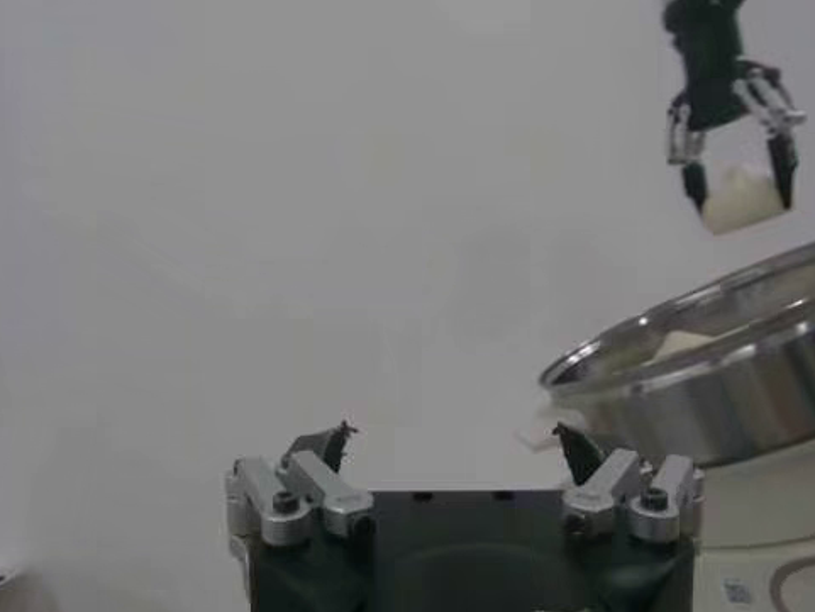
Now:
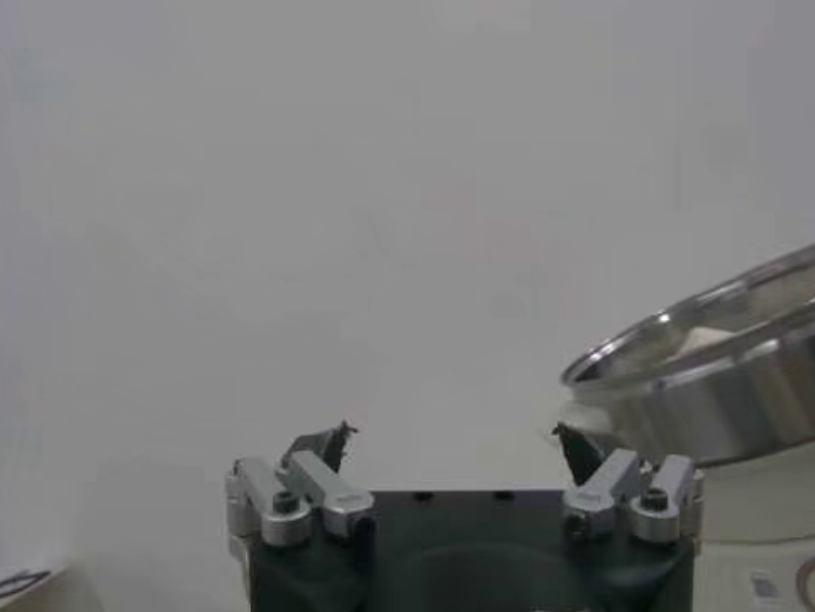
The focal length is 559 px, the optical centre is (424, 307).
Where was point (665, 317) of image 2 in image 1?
[643, 320]
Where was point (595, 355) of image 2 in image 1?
[573, 357]
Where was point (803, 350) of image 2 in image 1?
[780, 355]
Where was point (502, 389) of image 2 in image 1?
[478, 391]
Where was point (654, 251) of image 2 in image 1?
[632, 256]
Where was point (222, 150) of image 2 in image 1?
[197, 142]
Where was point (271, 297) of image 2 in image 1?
[245, 294]
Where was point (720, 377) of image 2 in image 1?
[698, 381]
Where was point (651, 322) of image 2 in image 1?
[630, 325]
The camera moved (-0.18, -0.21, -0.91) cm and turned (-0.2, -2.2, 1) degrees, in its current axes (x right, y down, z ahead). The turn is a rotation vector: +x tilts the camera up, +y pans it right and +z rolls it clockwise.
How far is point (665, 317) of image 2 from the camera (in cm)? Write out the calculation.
In image 1: (643, 320)
Lens distortion: small
Corrected for the turn = (643, 320) rotated by (0.2, 2.2, -1) degrees = (668, 314)
Parallax in x = 668 - 665 = 3 px, too small to triangulate
Estimated depth ≈ 56.7 cm
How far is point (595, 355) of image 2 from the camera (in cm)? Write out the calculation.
In image 1: (573, 357)
Lens distortion: small
Corrected for the turn = (573, 357) rotated by (0.2, 2.2, -1) degrees = (597, 353)
Parallax in x = 597 - 595 = 2 px, too small to triangulate
Estimated depth ≈ 54.4 cm
